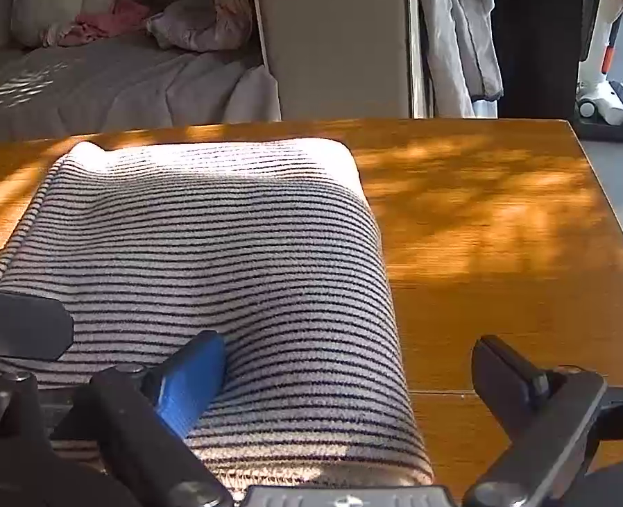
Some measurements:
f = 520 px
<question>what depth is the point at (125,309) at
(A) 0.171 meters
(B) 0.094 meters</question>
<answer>(A) 0.171 meters</answer>
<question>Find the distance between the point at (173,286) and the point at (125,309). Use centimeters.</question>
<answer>1.9 centimeters.</answer>
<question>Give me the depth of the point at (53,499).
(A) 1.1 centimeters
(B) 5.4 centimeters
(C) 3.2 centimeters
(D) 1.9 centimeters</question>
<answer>(B) 5.4 centimeters</answer>
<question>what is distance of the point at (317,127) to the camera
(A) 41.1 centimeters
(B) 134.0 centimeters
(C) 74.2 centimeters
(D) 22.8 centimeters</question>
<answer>(A) 41.1 centimeters</answer>
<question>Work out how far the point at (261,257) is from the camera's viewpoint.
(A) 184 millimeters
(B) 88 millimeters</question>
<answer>(A) 184 millimeters</answer>
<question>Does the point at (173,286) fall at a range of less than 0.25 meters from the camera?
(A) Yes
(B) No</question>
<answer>(A) Yes</answer>
